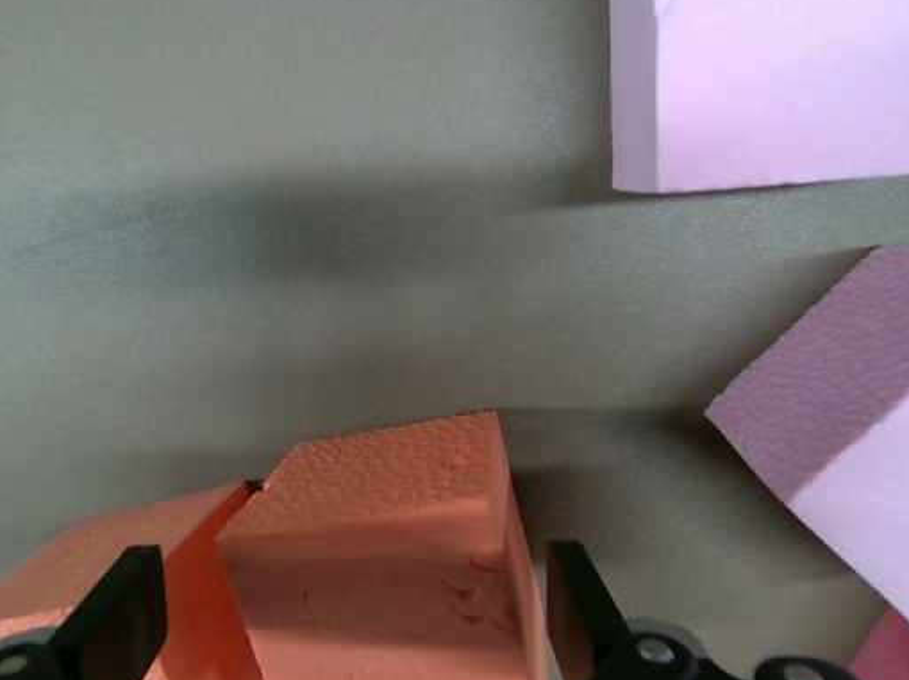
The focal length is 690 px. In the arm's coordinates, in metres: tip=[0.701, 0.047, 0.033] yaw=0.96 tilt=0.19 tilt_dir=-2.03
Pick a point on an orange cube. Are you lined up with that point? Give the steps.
Orange cube: at (372, 589)
Where the gripper would land: (357, 555)
Error right in the image ≈ 0.009 m
Error up in the image ≈ 0.004 m
Image right, in the arm's axes = (cos(yaw), sin(yaw)) = (cos(0.96), sin(0.96)) = (0.574, 0.819)
Image up, in the arm's axes = (-sin(yaw), cos(yaw)) = (-0.819, 0.574)
Move = error right × image right + error up × image up = 0.009 × (0.574, 0.819) + 0.004 × (-0.819, 0.574) = (0.002, 0.010) m
New position = tip + move = (0.701, 0.047) + (0.002, 0.010) = (0.703, 0.057) m
Distance to move = √(0.002² + 0.010²) = 0.010 m
Lined up (within 0.02 m)? 0.010 < 0.02, so yes
